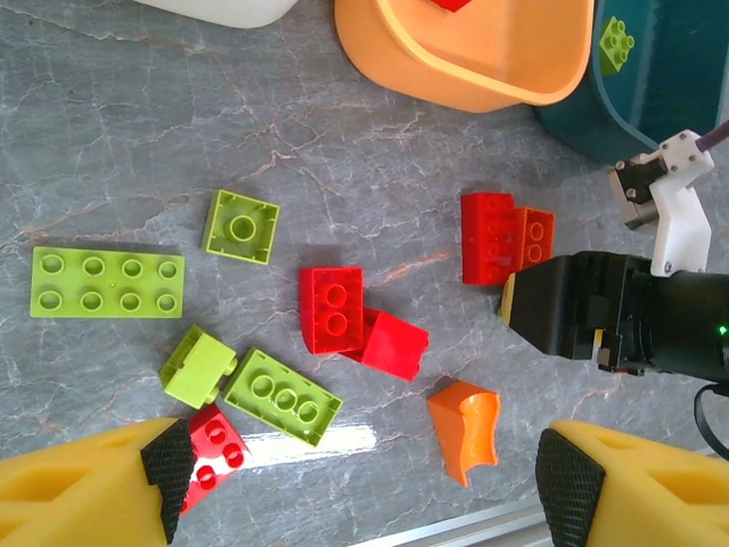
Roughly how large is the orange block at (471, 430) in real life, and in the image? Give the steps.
True span ≈ 6.4 cm
Edges: (458, 381), (481, 464)
Span in the image = √((481 - 458)² + (464 - 381)²) = 86 px
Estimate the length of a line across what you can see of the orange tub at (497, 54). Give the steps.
True span ≈ 15.2 cm
Edges: (349, 56), (588, 56)
Span in the image = 588 - 349 = 239 px
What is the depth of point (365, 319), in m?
0.269
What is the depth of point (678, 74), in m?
0.395
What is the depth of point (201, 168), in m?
0.237
